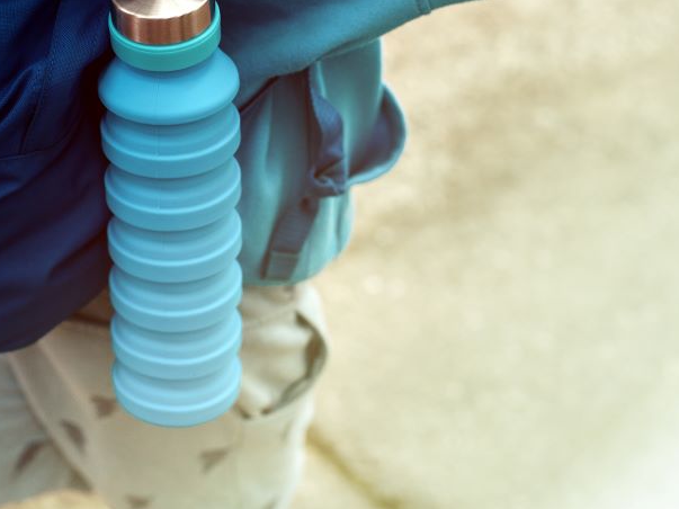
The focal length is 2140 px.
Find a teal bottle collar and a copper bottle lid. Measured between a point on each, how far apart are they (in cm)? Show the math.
Teal bottle collar: pixel (167, 52), depth ≈ 103.9 cm
Copper bottle lid: pixel (162, 0), depth ≈ 102.2 cm
Offset in the image plane ≈ 2.4 cm
Depth offset = 103.9 - 102.2 = 1.7 cm
Total distance = √(offset in the image plane² + depth offset²) = √(2.4² + 1.7²) = 2.9 cm
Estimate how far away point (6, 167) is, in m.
1.06
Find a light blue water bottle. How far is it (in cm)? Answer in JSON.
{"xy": [172, 194], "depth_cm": 109.0}
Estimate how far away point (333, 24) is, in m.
1.08
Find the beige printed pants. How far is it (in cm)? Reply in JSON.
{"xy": [109, 446], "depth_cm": 130.2}
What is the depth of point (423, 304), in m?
1.78
